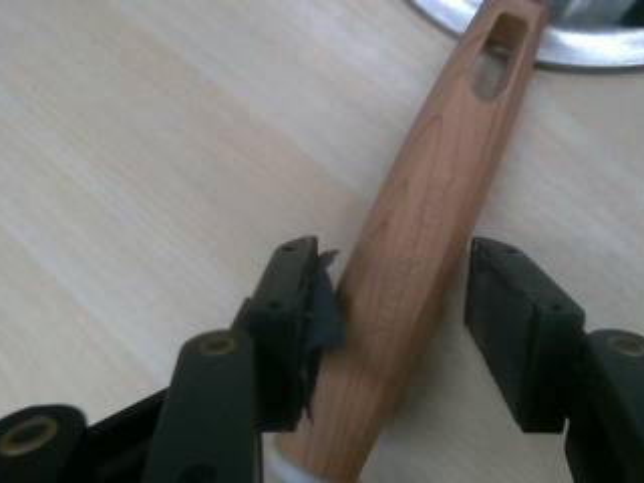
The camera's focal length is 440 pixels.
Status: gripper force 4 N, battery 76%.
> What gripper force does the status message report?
The reported gripper force is 4 N.
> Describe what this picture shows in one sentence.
Two dark gripper fingers are on either side of a brown wooden handle with a hole in its end, lying on a pale wood-grain surface near a shiny metal object.
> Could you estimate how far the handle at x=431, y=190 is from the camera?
9.1 cm.
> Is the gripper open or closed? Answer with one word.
Open
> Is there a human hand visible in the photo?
No, there isn't.
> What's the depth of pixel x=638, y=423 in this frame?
5.0 cm.
